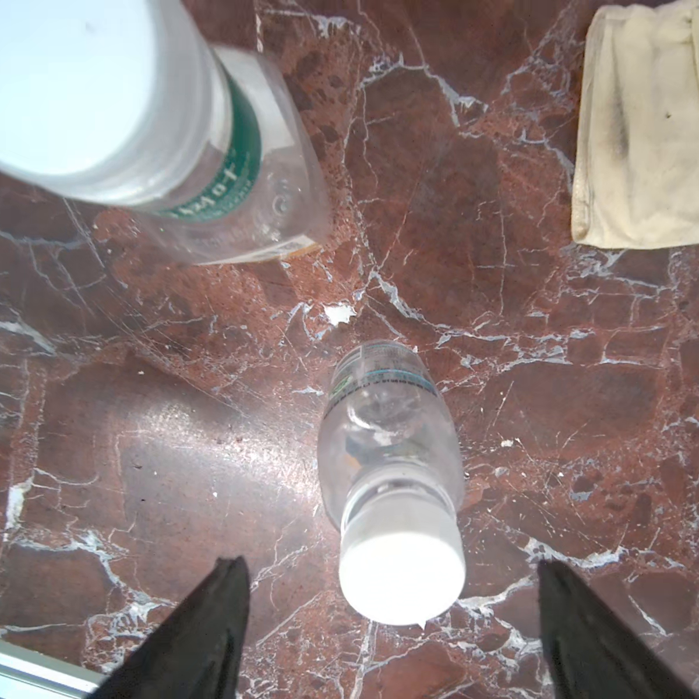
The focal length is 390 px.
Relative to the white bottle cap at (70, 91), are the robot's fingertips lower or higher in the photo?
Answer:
lower
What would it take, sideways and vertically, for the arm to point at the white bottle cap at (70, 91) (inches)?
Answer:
1.9 left and 3.7 up
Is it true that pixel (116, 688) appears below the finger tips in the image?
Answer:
yes
